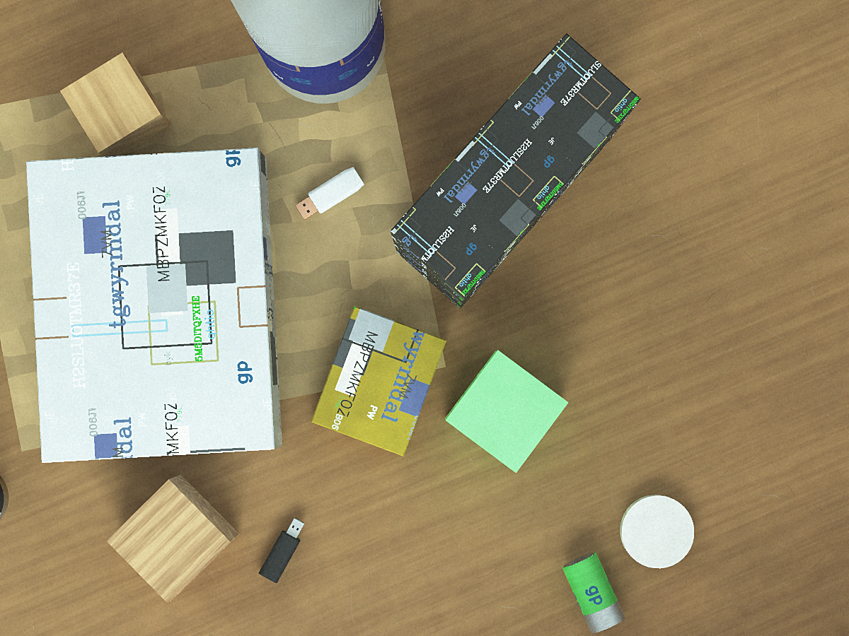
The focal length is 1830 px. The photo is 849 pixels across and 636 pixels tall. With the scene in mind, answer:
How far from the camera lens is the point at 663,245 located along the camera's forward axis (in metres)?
1.298

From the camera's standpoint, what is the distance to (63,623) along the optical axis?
1293mm

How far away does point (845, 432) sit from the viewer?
1.294m

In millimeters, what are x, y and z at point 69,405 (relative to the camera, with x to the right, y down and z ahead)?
(-238, 59, 1233)

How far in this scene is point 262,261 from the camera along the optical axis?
1.236 m

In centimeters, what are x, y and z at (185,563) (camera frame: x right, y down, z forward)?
(-16.1, 16.5, 123.5)

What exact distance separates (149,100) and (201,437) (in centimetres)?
23.3

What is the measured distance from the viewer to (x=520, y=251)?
1.299m

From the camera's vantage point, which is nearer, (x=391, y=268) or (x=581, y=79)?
(x=581, y=79)

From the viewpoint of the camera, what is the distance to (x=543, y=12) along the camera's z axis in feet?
4.278

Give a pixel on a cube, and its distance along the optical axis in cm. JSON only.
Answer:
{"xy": [506, 410], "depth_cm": 123.6}

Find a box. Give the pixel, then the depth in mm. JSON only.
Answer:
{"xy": [153, 304], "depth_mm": 1235}

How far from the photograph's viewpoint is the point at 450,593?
1.292 meters

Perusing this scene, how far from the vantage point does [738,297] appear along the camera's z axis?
1.297 metres

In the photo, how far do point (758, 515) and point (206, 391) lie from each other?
396mm

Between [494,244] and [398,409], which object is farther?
[398,409]

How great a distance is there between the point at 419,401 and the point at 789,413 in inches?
10.31

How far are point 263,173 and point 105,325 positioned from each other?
0.152 metres
